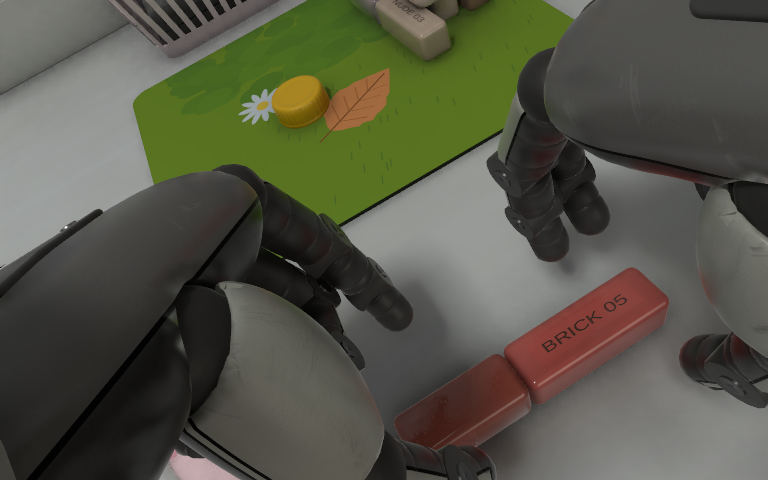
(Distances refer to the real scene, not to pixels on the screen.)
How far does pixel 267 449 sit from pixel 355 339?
14.5 centimetres

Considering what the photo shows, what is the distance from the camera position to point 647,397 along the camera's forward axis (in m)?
0.178

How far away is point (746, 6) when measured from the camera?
66 millimetres

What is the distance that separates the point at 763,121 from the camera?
63 mm

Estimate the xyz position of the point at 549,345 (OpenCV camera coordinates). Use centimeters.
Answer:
(5.4, 3.4, 17.8)

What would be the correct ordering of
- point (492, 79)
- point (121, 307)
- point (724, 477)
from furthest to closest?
point (492, 79) → point (724, 477) → point (121, 307)

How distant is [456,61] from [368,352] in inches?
6.81

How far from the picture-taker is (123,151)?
0.351m

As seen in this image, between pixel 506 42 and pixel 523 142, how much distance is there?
203 mm

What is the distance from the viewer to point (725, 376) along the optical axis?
0.121 meters

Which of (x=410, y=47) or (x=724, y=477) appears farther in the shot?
(x=410, y=47)

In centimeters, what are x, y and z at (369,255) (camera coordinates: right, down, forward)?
(-0.6, 0.7, 24.4)

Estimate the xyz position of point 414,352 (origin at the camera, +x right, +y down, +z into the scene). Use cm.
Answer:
(1.2, 4.3, 21.1)

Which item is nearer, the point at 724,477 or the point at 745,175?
the point at 745,175

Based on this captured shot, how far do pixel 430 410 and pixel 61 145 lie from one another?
334 millimetres

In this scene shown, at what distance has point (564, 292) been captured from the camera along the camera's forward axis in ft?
0.680

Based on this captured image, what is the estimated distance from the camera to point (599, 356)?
0.178m

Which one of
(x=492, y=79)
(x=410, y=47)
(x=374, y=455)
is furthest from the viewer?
(x=410, y=47)

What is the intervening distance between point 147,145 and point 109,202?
4.4cm

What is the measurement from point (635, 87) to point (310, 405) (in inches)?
2.57

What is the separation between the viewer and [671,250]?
20.5 centimetres

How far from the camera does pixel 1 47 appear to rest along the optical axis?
0.430 metres

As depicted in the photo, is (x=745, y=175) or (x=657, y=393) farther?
(x=657, y=393)
